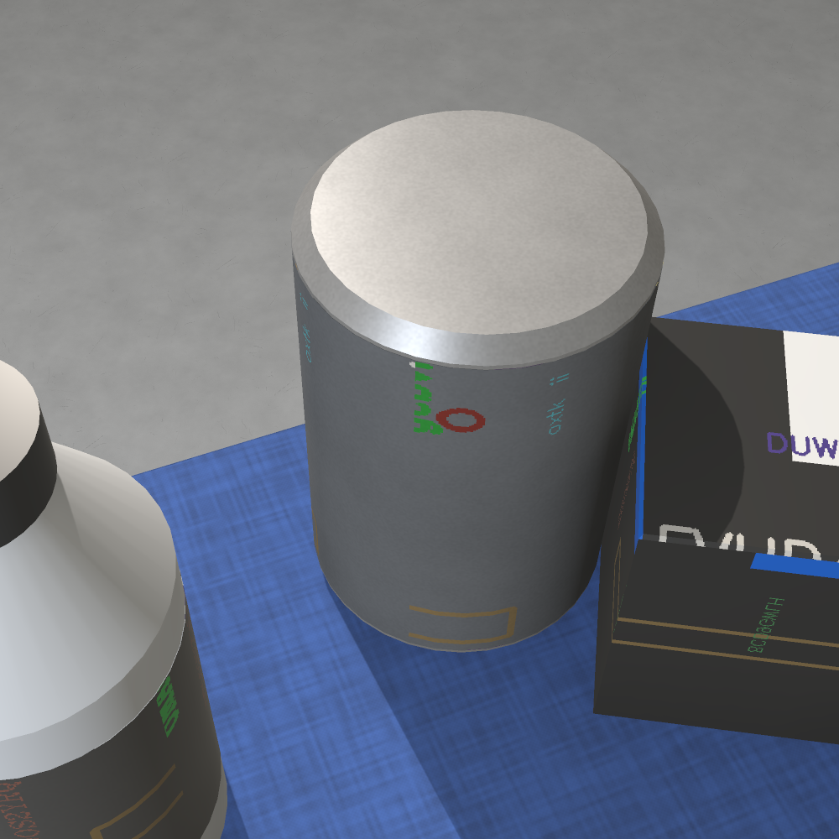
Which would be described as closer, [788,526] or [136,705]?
[136,705]

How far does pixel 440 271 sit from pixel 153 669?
89 millimetres

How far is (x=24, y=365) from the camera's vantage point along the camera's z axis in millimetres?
1548

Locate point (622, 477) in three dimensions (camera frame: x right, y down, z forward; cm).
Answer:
(4.7, 1.3, 29.8)

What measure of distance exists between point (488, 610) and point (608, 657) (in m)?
0.030

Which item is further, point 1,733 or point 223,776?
point 223,776

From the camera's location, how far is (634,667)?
286 millimetres

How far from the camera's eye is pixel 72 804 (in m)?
0.221

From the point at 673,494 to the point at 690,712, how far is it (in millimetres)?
69

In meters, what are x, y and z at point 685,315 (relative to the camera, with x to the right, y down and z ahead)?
(0.080, -0.032, 0.391)

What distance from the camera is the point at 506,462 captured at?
0.255 meters

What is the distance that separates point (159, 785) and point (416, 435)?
0.081m

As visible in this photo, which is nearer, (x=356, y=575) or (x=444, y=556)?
(x=444, y=556)

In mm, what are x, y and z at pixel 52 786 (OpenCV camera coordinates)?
(-61, 61, 214)

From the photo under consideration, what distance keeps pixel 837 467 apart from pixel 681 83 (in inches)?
70.15

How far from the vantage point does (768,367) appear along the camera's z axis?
27.8 centimetres

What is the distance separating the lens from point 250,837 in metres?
0.285

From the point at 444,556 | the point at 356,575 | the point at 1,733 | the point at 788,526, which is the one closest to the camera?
the point at 1,733

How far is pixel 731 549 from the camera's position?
24.8 centimetres

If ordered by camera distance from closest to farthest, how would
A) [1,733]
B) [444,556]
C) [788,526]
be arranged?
1. [1,733]
2. [788,526]
3. [444,556]

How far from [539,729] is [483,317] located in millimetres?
115

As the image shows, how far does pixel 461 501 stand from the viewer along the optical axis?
10.40 inches

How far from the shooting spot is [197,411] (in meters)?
1.507
